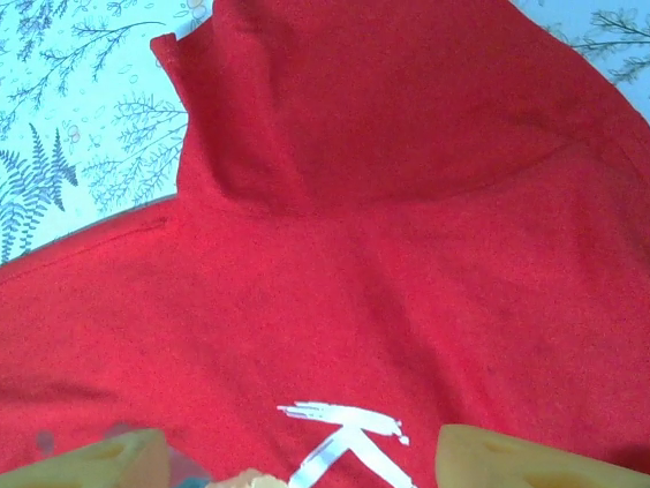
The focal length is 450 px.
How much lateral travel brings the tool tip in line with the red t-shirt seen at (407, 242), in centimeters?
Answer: 5.1 centimetres to the right.
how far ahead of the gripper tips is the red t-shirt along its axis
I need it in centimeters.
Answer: About 12.6 centimetres.
